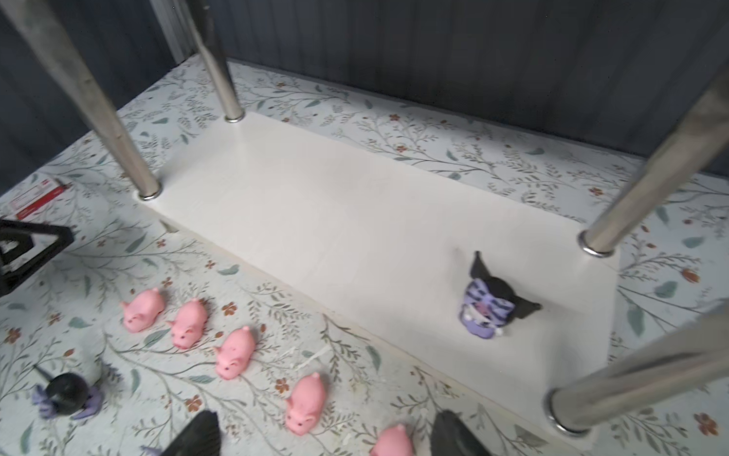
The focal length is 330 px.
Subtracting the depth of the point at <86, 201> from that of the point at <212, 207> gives -0.09m.
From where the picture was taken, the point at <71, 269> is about 0.38m away.
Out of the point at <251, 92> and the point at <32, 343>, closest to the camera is the point at <32, 343>.
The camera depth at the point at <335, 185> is 0.38m.
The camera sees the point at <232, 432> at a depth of 0.29m.
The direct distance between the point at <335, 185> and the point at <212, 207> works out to 0.14m.
